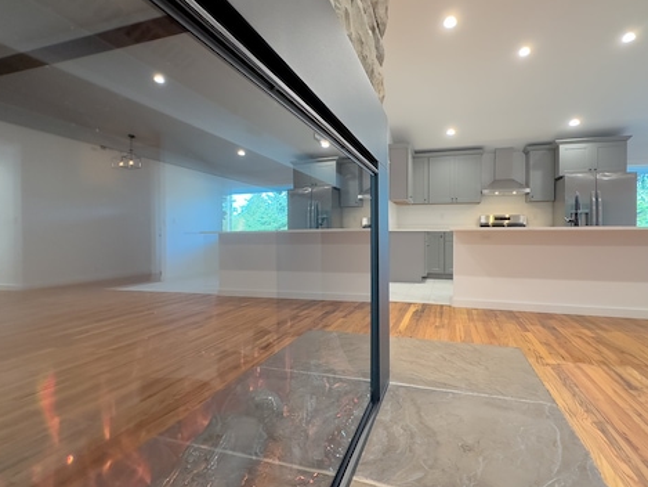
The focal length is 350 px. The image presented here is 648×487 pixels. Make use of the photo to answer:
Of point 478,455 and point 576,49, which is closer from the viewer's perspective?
point 478,455

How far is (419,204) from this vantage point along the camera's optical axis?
22.1ft

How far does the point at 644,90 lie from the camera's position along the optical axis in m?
4.07

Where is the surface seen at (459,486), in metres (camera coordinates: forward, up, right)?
(1.10, -0.77, 0.43)

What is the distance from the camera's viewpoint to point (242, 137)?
1.69 meters

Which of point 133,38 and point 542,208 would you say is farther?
point 542,208

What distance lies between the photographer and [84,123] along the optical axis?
1360mm

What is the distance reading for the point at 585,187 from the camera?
5.52 m

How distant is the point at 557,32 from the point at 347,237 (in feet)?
8.45

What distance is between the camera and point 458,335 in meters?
2.80

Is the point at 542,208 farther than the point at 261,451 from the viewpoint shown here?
Yes

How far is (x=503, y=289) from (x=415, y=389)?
256 centimetres

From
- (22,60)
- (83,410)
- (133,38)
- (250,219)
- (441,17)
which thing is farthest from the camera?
(441,17)

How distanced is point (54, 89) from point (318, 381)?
67.5 inches

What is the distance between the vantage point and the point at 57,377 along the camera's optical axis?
1343mm

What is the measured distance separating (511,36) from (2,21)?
11.4 ft

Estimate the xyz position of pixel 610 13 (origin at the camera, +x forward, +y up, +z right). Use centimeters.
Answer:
(276, 177, 220)

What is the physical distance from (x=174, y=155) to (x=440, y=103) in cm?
372

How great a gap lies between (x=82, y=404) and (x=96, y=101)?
3.99ft

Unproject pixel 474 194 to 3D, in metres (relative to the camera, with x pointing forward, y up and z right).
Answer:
(6.38, 0.88, 2.72)

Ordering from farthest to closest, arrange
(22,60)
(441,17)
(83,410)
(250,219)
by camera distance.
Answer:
1. (441,17)
2. (250,219)
3. (83,410)
4. (22,60)

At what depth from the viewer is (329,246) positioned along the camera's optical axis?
12.8 feet

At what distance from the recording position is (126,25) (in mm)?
873
